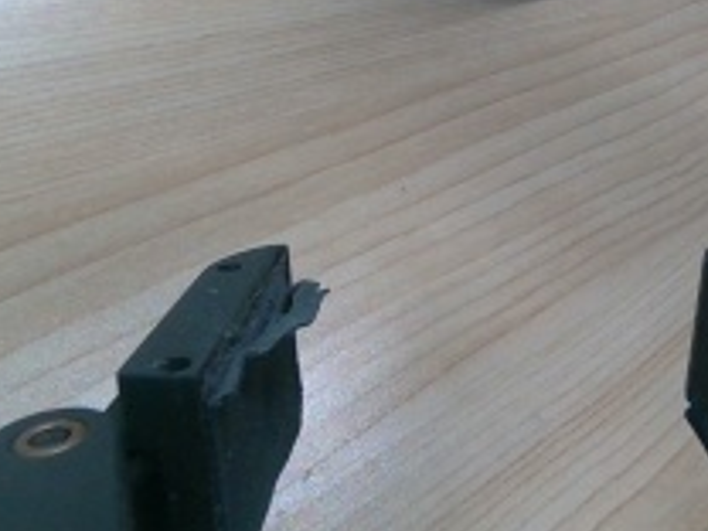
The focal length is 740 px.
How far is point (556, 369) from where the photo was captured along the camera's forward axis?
179 millimetres

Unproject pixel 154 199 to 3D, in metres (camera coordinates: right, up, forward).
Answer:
(-0.046, 0.015, 0.183)

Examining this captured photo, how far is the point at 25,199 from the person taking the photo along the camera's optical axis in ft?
0.575

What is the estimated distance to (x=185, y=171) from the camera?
7.46 inches

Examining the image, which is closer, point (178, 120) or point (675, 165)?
point (178, 120)

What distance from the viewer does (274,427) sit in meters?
0.096

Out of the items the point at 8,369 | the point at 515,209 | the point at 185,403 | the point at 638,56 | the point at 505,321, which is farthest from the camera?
the point at 638,56

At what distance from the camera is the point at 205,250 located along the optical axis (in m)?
0.178

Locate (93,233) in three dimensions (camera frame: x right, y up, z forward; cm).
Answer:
(-5.7, 0.7, 17.4)

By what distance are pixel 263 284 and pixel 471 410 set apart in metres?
0.085

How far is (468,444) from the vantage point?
0.162 m

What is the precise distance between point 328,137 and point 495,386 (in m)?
0.083

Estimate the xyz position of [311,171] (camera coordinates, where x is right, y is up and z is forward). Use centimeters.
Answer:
(-1.0, 2.4, 19.9)

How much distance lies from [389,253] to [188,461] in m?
0.117

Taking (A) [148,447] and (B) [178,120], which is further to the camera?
(B) [178,120]

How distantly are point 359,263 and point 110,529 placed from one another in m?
0.126

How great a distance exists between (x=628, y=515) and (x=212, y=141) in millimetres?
137

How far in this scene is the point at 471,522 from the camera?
0.151 metres

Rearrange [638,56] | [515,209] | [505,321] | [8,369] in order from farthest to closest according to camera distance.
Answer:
[638,56] > [515,209] > [505,321] > [8,369]

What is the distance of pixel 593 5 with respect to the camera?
0.922ft

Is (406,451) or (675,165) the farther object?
(675,165)

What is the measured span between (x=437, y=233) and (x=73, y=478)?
0.138 metres

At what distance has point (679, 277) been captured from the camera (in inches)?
8.14
